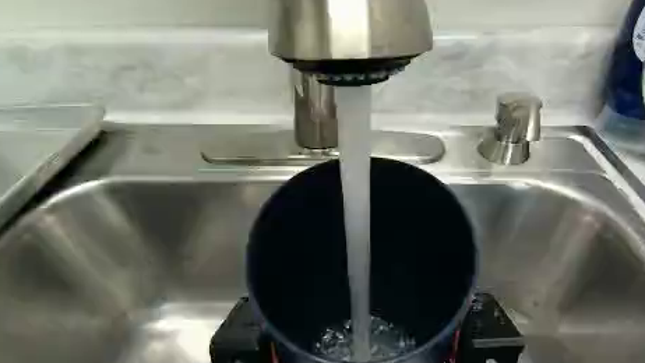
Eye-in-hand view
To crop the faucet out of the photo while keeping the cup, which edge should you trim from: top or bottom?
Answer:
top
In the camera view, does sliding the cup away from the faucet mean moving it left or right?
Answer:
left
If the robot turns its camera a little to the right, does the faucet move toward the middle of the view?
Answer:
yes
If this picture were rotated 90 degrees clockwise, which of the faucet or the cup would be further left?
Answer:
the cup
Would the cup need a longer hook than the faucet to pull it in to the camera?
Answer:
no
